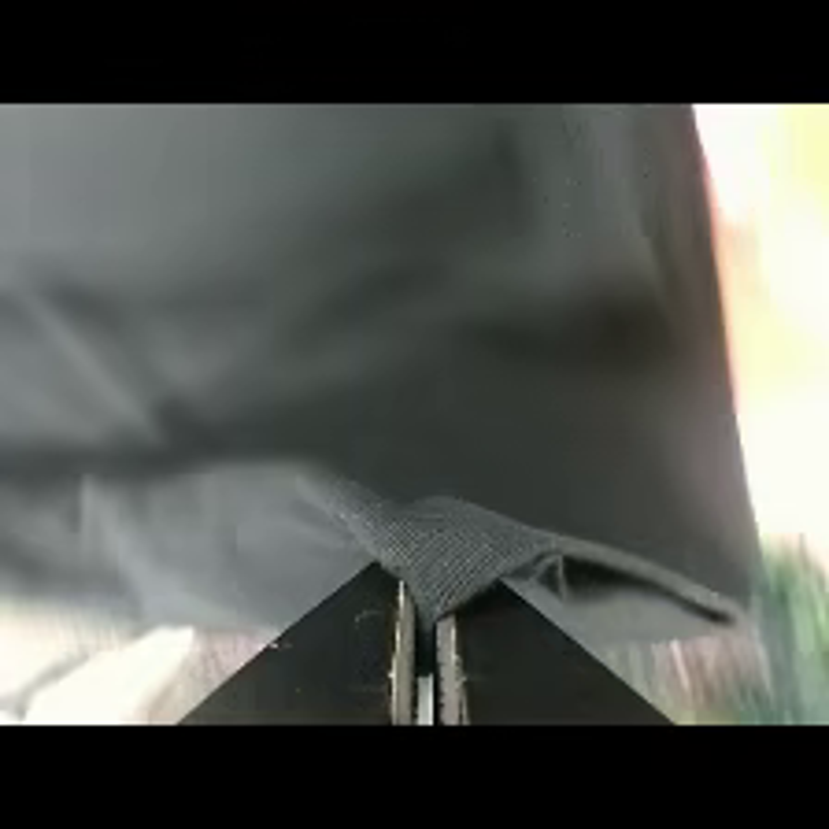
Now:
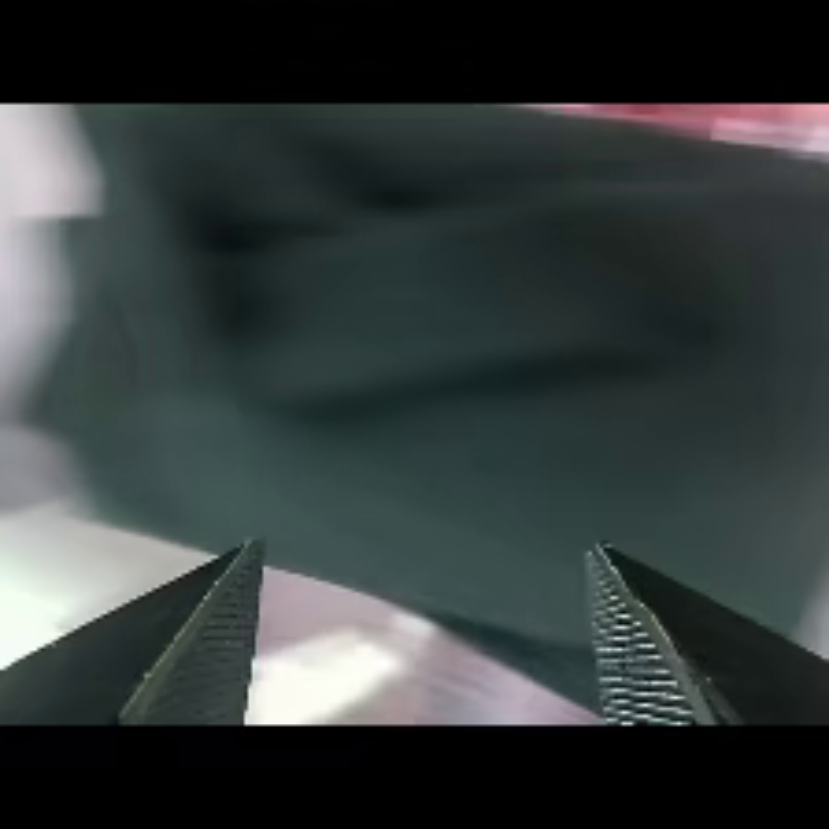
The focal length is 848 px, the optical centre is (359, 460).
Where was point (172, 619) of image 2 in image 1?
on the gripper
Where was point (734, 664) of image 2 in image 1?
on the gripper
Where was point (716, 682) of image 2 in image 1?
on the gripper
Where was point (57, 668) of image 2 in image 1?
on the gripper
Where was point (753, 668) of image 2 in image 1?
on the gripper
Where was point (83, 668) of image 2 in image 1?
on the gripper
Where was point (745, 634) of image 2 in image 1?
on the gripper
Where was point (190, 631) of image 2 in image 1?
on the gripper
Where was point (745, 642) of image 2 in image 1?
on the gripper
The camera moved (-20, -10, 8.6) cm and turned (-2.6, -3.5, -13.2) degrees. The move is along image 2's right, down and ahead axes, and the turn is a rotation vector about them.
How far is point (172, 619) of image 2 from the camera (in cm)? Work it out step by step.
Same point in image 1: it moves with the camera, so can't triangulate
Depth ≈ 13.8 cm
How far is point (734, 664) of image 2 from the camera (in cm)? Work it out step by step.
Same point in image 1: it moves with the camera, so can't triangulate
Depth ≈ 12.1 cm
